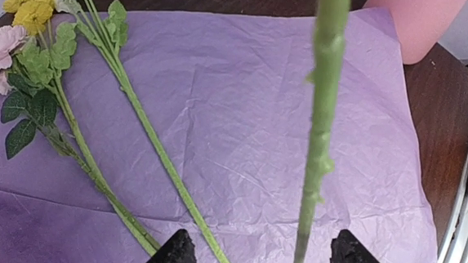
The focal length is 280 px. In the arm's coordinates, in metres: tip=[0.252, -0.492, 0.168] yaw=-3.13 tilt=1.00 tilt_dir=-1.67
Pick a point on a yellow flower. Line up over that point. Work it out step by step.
Yellow flower: pixel (34, 14)
Spot straight below the gripper: (235, 251)
Gap right in the picture ≈ -0.300 m
Gap up in the picture ≈ 0.243 m
Picture right, in the arm's axes = (cos(yaw), sin(yaw)) = (cos(-3.13), sin(-3.13)) = (-1.000, -0.012)
Picture up, in the arm's axes = (-sin(yaw), cos(yaw)) = (0.012, -1.000)
Move = gap right × picture right + gap up × picture up = -0.300 × (-1.000, -0.012) + 0.243 × (0.012, -1.000) = (0.303, -0.239) m
Target = tip + move = (0.252, -0.492) + (0.303, -0.239) = (0.555, -0.731) m
Length of the move = √(0.303² + (-0.239)²) = 0.386 m
Lined up already (within 0.02 m)? 0.386 ≥ 0.02, so no
